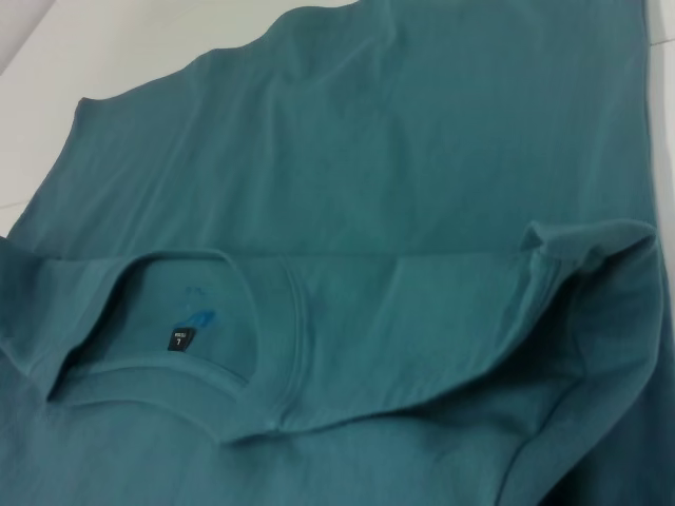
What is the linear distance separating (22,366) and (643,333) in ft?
1.245

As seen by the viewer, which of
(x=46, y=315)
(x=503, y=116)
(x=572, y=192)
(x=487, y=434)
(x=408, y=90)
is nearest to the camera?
(x=487, y=434)

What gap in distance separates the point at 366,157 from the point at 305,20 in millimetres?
203

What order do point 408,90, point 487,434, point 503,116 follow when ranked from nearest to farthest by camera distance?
point 487,434 < point 503,116 < point 408,90

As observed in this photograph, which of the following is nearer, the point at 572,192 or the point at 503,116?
the point at 572,192

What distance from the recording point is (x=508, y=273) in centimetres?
27.3

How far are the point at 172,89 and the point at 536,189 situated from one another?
0.387 m

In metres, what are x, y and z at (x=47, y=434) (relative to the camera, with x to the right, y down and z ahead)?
(-0.173, 0.105, 0.377)

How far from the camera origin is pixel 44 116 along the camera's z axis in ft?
2.367

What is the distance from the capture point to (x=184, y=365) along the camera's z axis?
1.146 ft

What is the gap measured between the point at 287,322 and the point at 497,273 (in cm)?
10.9

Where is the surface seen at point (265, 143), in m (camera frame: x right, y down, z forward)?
(-0.054, -0.078, 0.443)

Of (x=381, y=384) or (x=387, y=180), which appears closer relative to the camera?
(x=381, y=384)

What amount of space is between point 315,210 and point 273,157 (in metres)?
0.074

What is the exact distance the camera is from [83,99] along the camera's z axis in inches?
26.92

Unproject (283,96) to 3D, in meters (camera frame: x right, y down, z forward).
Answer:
(-0.044, -0.116, 0.468)

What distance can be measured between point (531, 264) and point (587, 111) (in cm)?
9.6

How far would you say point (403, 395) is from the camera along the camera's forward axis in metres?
0.264

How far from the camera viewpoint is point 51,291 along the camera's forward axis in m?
0.474

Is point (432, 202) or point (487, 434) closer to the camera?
point (487, 434)

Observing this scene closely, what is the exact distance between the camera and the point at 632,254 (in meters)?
0.255

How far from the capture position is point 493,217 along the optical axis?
30.3 cm

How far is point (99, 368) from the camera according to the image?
1.269 feet
